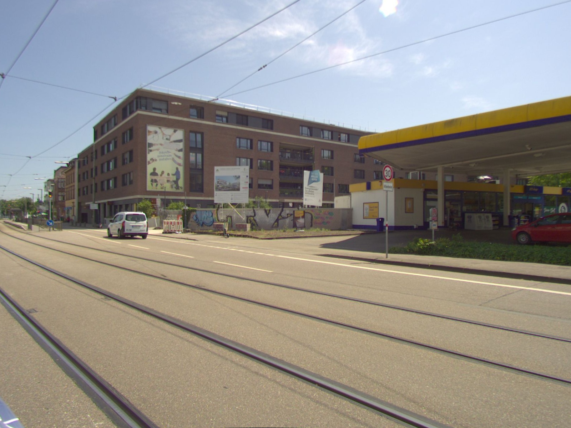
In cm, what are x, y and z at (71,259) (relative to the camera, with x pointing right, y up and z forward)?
(-696, -145, 1121)

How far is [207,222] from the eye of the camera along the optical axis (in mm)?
31005

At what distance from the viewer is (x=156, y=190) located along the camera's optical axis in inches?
1796

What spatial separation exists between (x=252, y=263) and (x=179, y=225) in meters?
20.2

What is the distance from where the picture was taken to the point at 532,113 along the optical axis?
1405cm

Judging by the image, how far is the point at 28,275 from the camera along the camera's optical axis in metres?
8.27

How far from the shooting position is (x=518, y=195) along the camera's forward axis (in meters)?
30.1

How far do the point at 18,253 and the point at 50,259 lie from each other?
3.17 meters

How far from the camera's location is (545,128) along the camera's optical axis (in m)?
15.3

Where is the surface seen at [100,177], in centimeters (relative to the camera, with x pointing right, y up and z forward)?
(-3175, 606, 5905)

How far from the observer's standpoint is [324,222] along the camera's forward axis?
29.1m

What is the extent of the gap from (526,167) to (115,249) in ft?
96.2

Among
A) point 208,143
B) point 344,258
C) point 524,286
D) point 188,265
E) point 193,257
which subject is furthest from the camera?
point 208,143

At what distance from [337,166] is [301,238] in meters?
44.4

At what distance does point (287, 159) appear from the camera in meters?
58.3

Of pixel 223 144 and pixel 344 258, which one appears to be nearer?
pixel 344 258

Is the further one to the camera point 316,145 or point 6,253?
point 316,145

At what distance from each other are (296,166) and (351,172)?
35.4 feet

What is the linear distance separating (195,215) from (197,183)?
19.7 meters

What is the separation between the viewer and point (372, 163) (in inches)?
2746

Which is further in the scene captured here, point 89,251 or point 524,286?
point 89,251

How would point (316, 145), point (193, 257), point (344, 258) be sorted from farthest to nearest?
point (316, 145), point (344, 258), point (193, 257)

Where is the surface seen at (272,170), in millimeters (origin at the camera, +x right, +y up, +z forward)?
(-2203, 6730, 56786)
